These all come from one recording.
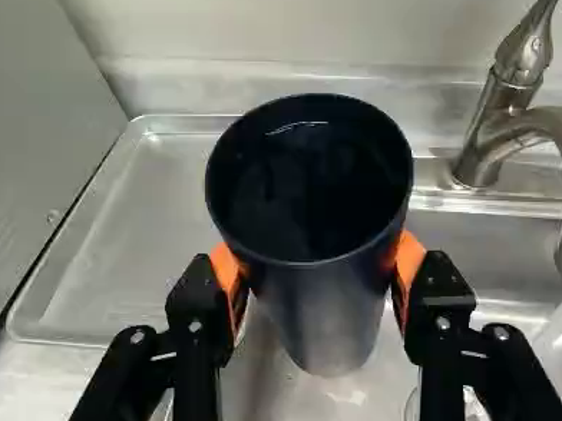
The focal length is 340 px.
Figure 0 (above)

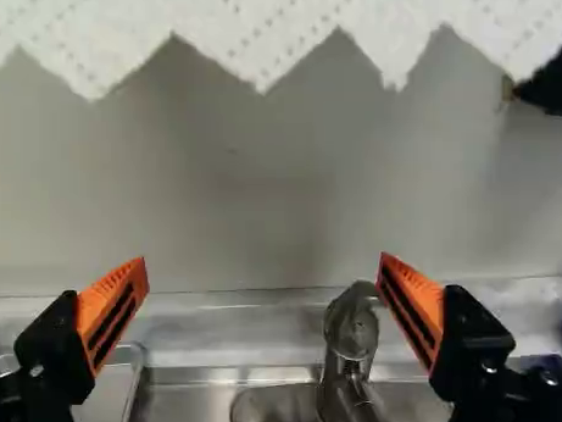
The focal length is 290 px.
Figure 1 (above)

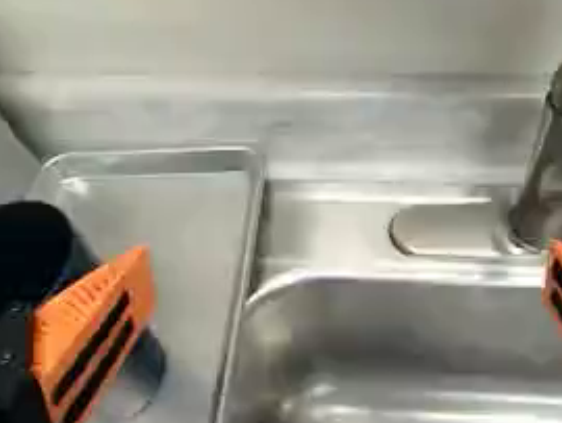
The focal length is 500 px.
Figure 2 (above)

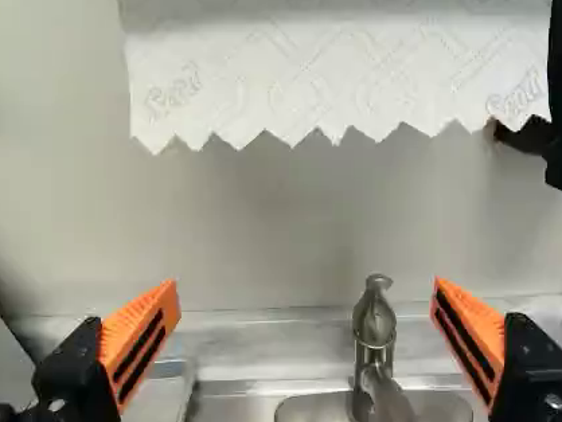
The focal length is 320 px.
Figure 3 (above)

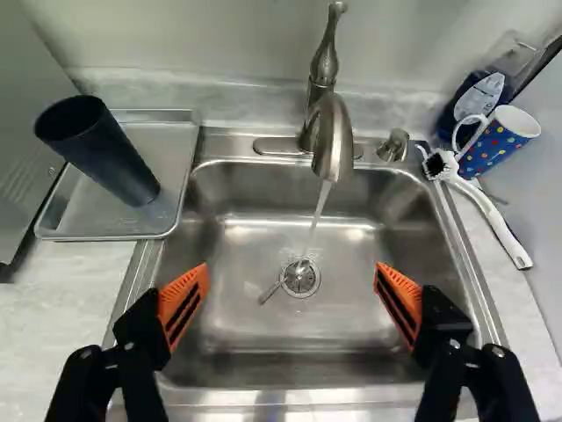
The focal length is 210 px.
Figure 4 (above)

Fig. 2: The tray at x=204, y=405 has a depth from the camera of 40 cm.
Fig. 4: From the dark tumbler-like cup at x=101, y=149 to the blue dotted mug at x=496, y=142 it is 66 cm.
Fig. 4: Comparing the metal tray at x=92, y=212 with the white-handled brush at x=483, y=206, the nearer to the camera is the metal tray.
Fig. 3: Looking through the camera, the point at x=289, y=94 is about 16 cm away.
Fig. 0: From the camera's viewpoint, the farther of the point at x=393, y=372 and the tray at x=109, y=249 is the point at x=393, y=372.
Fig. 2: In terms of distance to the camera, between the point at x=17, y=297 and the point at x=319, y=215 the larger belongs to the point at x=319, y=215.
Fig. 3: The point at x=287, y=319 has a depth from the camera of 48 cm.
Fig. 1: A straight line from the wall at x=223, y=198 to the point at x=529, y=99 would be 29 cm long.
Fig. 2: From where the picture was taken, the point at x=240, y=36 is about 44 cm away.
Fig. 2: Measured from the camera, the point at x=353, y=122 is 46 cm away.
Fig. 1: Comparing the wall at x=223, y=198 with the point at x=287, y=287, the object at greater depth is the point at x=287, y=287.
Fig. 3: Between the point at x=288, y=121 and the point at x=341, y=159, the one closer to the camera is the point at x=288, y=121.
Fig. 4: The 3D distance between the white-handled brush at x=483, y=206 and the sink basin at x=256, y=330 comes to 58 cm.
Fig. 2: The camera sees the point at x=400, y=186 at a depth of 48 cm.
